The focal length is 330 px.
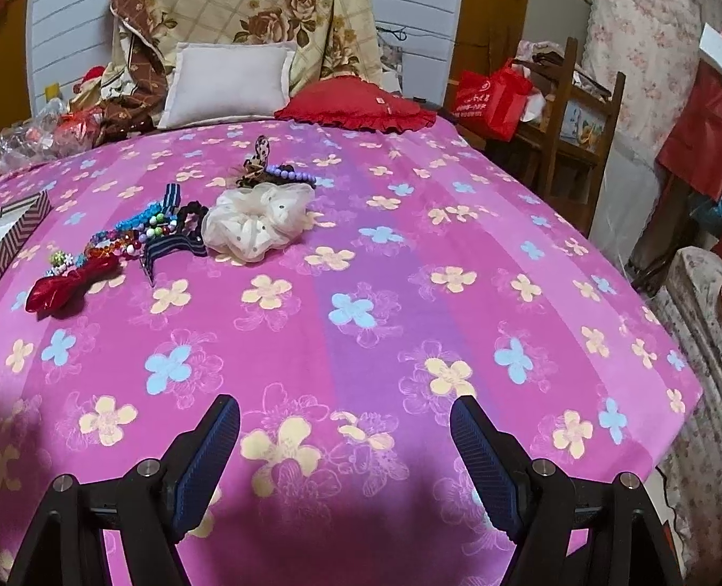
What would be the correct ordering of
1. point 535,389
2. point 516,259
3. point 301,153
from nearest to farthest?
point 535,389 < point 516,259 < point 301,153

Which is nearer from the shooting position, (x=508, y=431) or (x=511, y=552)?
(x=511, y=552)

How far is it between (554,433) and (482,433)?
160mm

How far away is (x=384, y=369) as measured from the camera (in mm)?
219

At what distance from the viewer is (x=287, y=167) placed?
0.384 metres

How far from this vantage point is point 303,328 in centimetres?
23.8

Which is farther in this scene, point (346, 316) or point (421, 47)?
point (421, 47)

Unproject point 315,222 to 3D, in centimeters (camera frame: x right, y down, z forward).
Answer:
(-4.8, -7.7, 35.2)

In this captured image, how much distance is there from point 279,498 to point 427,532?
0.270ft

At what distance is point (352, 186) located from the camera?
0.440m

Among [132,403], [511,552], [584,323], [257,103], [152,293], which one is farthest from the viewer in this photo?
[257,103]

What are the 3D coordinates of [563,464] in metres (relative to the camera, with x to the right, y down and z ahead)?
(0.143, 0.115, 0.173)

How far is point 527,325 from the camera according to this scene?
272 mm

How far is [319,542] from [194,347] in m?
0.154

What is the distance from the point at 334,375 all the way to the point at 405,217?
0.782 feet

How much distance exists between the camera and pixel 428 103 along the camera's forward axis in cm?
122.4

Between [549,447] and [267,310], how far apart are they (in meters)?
0.233

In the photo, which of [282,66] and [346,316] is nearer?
[346,316]

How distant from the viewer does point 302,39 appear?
34.98 inches

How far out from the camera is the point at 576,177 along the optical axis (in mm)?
1126

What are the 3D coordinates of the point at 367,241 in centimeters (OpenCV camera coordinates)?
(0.7, -5.4, 33.7)

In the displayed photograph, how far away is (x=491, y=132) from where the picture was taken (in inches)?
39.87

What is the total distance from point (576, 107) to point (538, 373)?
3.876 feet
